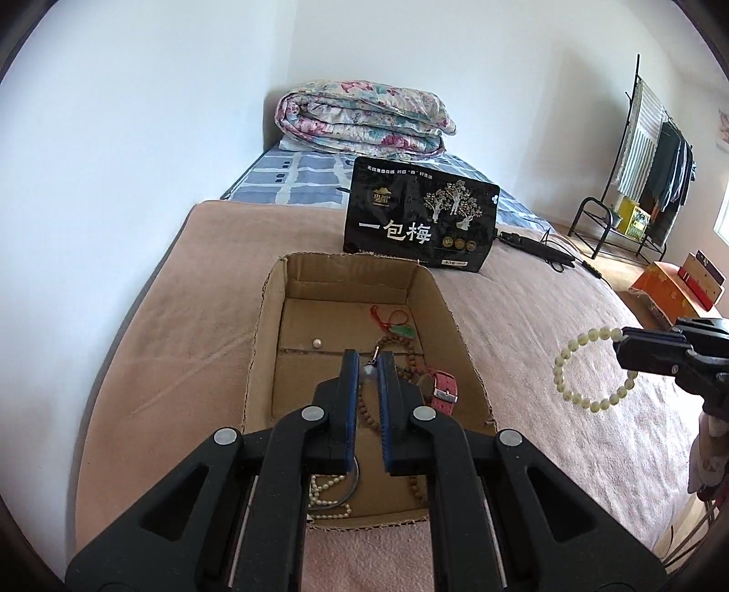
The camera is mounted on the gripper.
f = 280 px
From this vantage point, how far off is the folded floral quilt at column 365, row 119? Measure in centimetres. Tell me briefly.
The depth is 97.0 centimetres.
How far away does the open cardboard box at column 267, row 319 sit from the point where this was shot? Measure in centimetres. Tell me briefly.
It's about 24.5 centimetres away.
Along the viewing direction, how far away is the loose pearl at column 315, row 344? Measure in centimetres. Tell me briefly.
The loose pearl at column 315, row 344 sits about 27.9 centimetres away.
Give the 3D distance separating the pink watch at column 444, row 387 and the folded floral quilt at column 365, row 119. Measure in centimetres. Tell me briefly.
The distance is about 107.3 centimetres.
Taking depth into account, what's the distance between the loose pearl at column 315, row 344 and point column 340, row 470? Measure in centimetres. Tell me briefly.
Around 21.8 centimetres, point to point.
